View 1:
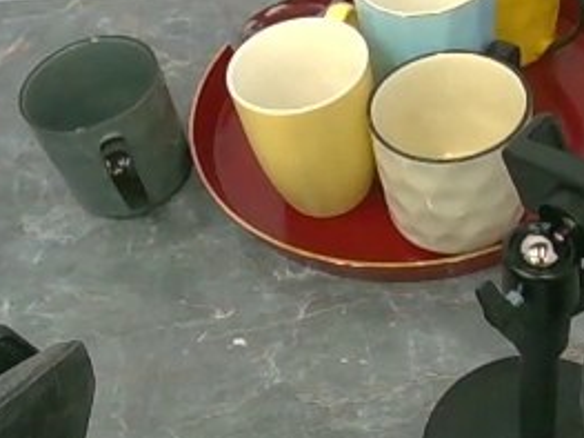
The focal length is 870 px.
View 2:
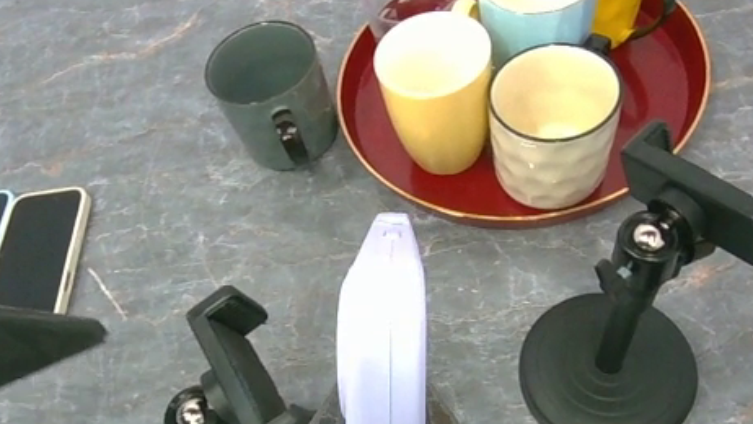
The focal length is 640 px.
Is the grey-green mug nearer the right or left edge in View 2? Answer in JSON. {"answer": "left"}
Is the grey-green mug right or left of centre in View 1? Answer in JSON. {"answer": "left"}
